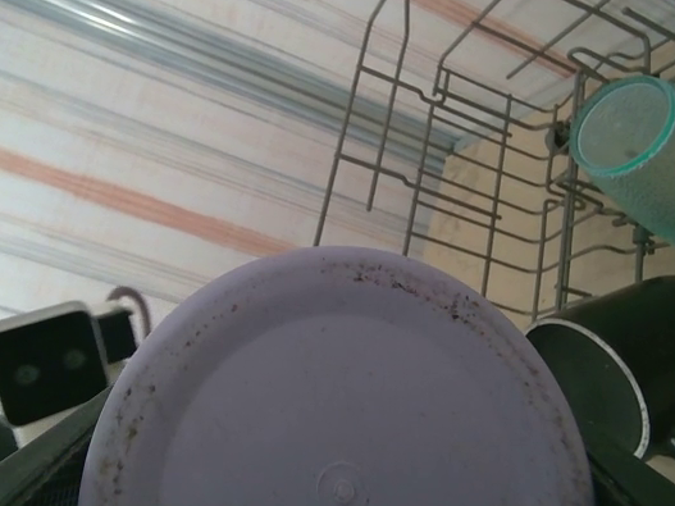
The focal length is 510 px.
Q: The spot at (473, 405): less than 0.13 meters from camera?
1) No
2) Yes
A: 2
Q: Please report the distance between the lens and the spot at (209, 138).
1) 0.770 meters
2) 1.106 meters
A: 1
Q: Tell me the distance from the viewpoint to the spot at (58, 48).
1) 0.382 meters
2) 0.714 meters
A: 2
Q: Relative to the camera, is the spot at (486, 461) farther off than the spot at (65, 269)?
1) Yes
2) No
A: 2
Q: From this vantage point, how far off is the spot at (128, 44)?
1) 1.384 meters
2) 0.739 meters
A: 2
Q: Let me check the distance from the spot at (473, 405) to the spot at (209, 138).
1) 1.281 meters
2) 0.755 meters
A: 2
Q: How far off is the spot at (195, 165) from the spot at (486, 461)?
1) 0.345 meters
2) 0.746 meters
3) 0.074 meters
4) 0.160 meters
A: 2
